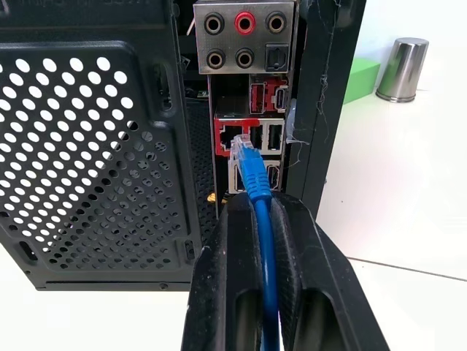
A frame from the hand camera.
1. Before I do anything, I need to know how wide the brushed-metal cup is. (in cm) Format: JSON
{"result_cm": 5.0}
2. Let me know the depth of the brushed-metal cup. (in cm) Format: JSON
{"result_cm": 44.1}
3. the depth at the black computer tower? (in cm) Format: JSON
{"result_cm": 13.3}
